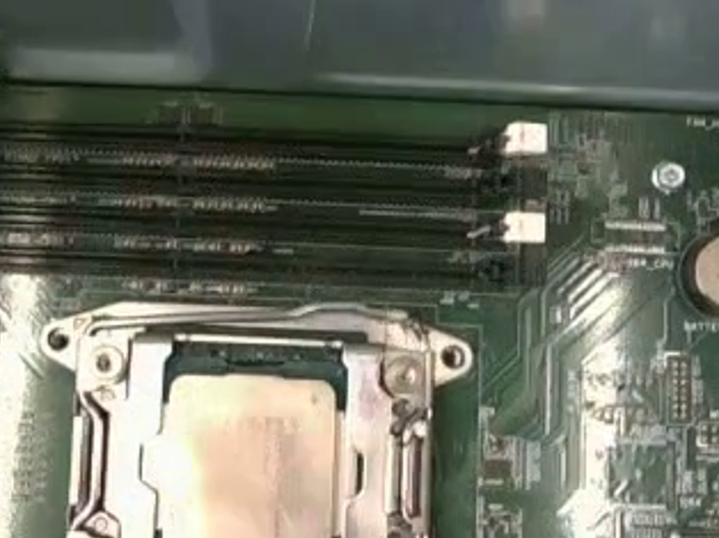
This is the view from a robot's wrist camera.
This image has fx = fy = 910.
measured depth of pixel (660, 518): 22.1 centimeters
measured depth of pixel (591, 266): 22.7 centimeters
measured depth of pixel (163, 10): 18.5 centimeters
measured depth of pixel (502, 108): 22.8 centimeters
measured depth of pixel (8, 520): 20.3 centimeters
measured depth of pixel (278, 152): 22.0 centimeters
